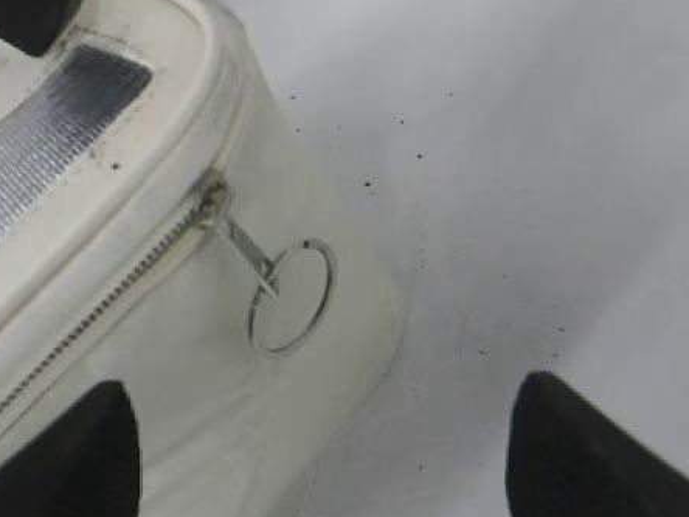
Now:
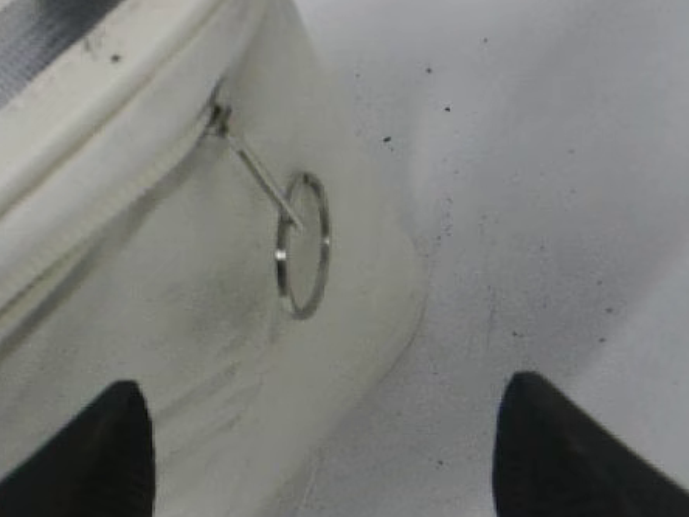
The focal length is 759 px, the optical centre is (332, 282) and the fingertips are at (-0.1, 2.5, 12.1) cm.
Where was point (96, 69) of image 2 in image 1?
[101, 175]
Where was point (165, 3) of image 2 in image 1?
[153, 118]
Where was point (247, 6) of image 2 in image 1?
[220, 117]
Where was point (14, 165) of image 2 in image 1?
[42, 255]
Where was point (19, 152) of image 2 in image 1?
[45, 246]
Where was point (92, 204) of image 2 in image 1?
[100, 286]
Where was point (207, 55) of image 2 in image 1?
[187, 161]
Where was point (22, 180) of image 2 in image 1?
[46, 269]
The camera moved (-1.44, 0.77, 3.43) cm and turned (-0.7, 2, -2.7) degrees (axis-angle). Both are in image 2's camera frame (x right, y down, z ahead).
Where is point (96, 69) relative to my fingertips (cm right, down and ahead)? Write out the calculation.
In image 1: (101, 175)
Lens distortion: small
With the camera's turn undone = (101, 175) rotated by (0.7, -2, 2.7) degrees = (77, 153)
Disparity in y = 153 - 69 = 84 px
Pixels from centre = 153 - 282 = -129 px
Depth = (focal length × move down - pixels from centre × move ahead) / disparity = (759 × 0.77 - (-129) × 3.43) / 84 = (584.43 - (-442.47)) / 84 = 1026.9 / 84 = 12.2 cm
Right of the camera = (x - centre x) × depth / focal length = (96 - 332) × 12.2 / 759 = -3.8 cm
Down from the camera = (y - centre y) × depth / focal length = (69 - 282) × 12.2 / 759 = -3.4 cm
Offset = (right, down, depth) - fingertips = (-3.8, -3.4, 12.2) - (-0.1, 2.5, 12.1) = (-3.7, -5.9, 0.1) cm
If I closed now, would that point be between the fingertips? no
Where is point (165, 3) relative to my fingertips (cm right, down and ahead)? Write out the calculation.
In image 1: (153, 118)
Lens distortion: small
With the camera's turn undone = (153, 118) rotated by (0.7, -2, 2.7) degrees = (133, 98)
Disparity in y = 98 - 3 = 95 px
Pixels from centre = 98 - 282 = -184 px
Depth = (focal length × move down - pixels from centre × move ahead) / disparity = (759 × 0.77 - (-184) × 3.43) / 95 = (584.43 - (-631.12)) / 95 = 1215.55 / 95 = 12.8 cm
Right of the camera = (x - centre x) × depth / focal length = (165 - 332) × 12.8 / 759 = -2.8 cm
Down from the camera = (y - centre y) × depth / focal length = (3 - 282) × 12.8 / 759 = -4.7 cm
Offset = (right, down, depth) - fingertips = (-2.8, -4.7, 12.8) - (-0.1, 2.5, 12.1) = (-2.7, -7.2, 0.7) cm
If I closed now, would that point be between the fingertips? no
